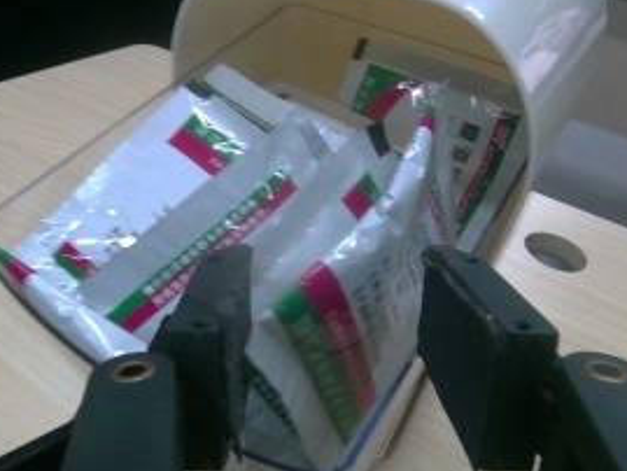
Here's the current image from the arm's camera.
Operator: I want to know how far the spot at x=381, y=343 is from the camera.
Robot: 10.0 centimeters, roughly.
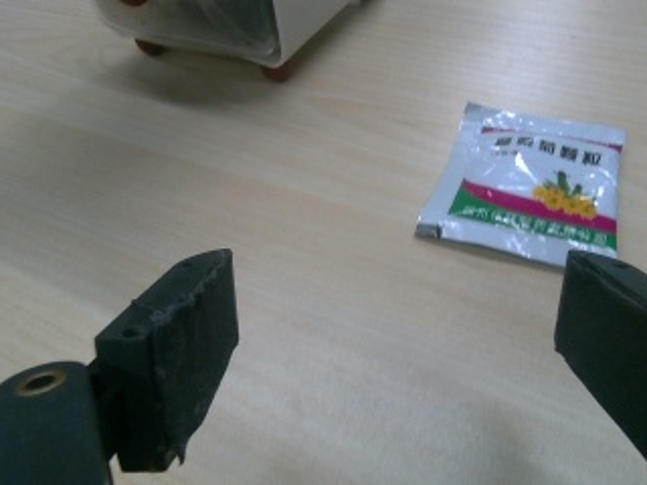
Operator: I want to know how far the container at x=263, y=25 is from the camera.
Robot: 21.0 centimeters, roughly.
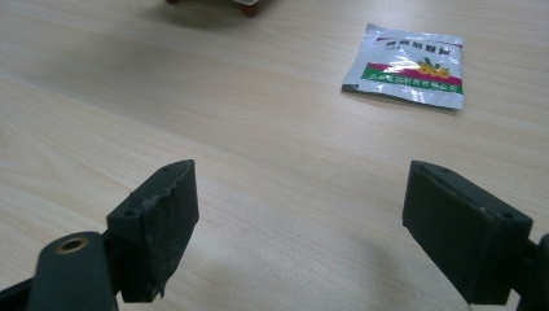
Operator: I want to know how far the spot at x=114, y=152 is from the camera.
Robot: 15.5 centimeters, roughly.
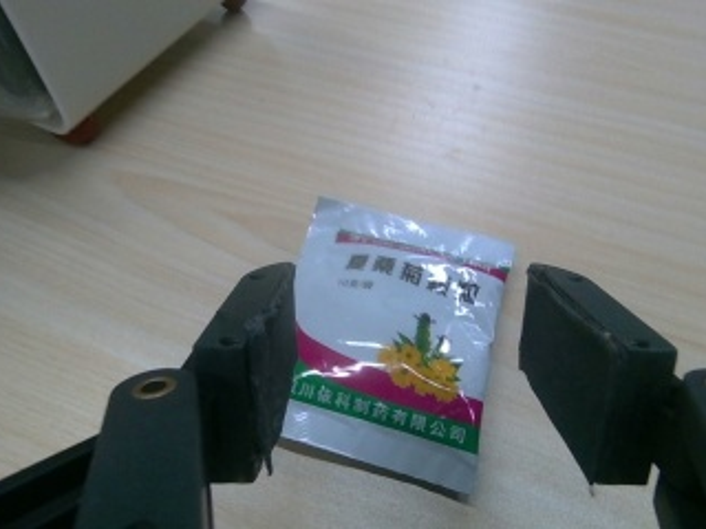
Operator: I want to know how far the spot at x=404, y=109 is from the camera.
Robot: 21.6 centimeters, roughly.
